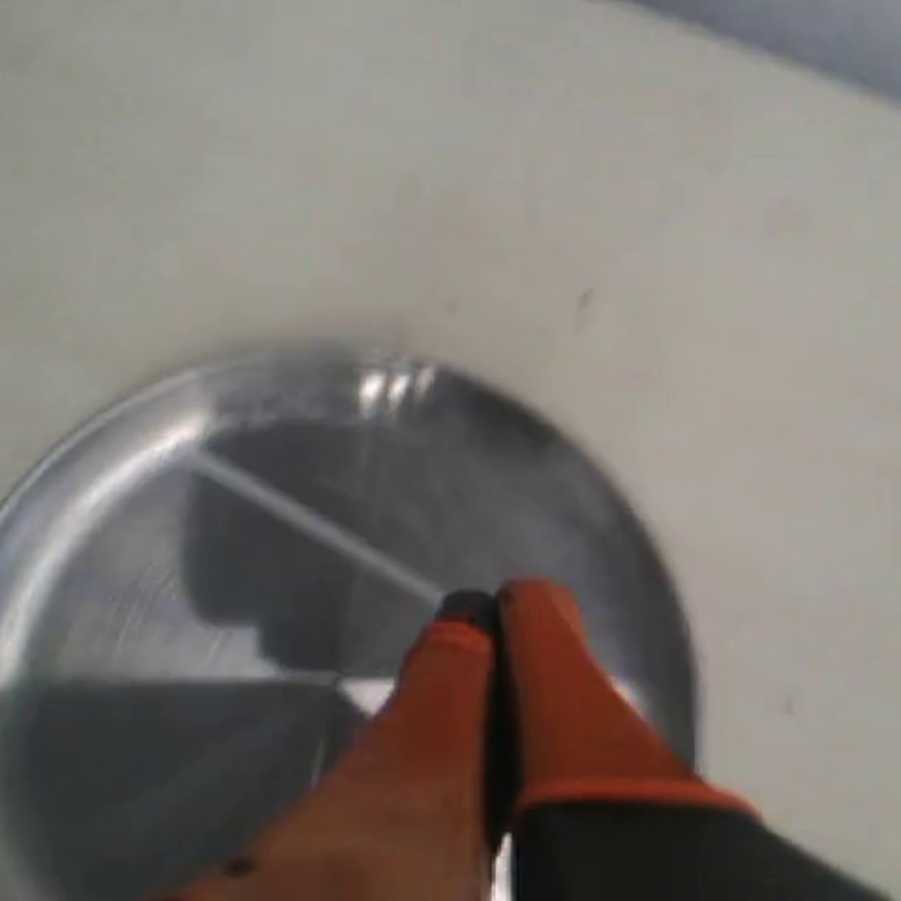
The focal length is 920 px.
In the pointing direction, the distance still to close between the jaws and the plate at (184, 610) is 18.9 cm.
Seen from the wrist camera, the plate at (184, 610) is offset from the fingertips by 10.9 cm left.
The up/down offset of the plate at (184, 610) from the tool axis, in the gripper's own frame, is 10.8 cm down.
